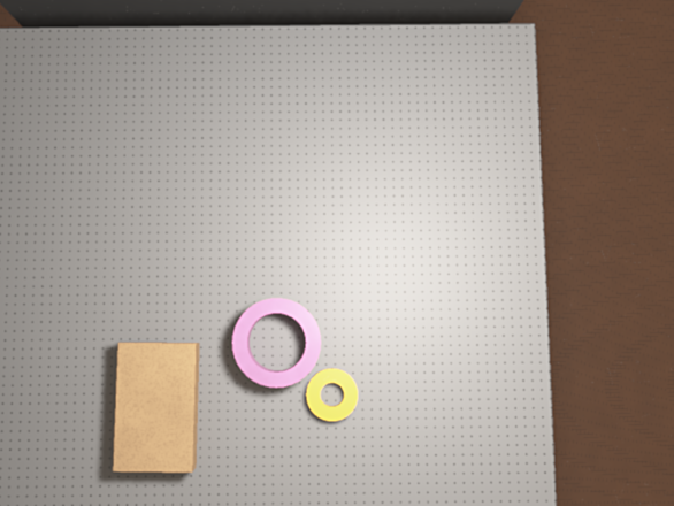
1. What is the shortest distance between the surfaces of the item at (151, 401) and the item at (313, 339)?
48mm
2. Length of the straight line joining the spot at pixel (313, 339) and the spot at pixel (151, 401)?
222mm
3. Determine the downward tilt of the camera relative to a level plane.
84 degrees
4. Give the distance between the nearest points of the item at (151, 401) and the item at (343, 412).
144mm
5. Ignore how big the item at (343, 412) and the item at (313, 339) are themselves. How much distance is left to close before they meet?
9mm
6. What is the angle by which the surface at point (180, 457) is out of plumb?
90 degrees
